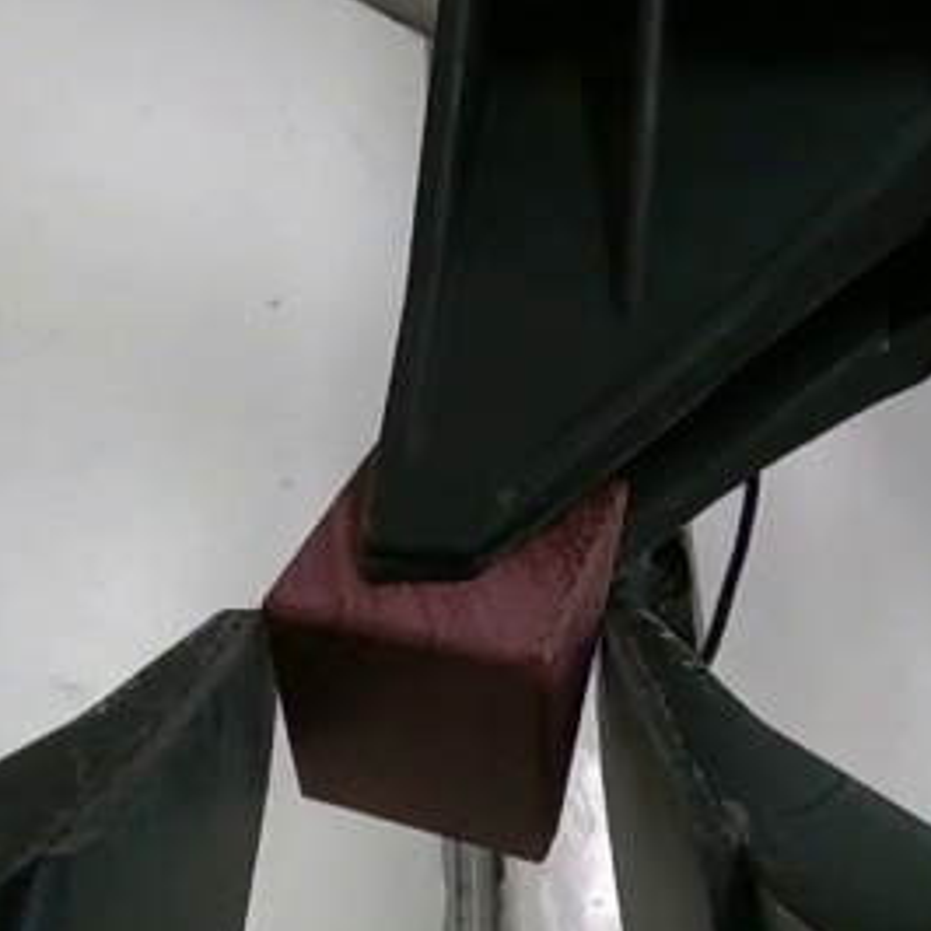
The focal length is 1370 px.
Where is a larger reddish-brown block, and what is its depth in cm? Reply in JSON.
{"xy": [435, 698], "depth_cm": 13.2}
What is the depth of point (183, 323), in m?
0.567
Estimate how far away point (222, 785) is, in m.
0.121
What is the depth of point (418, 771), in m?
0.139
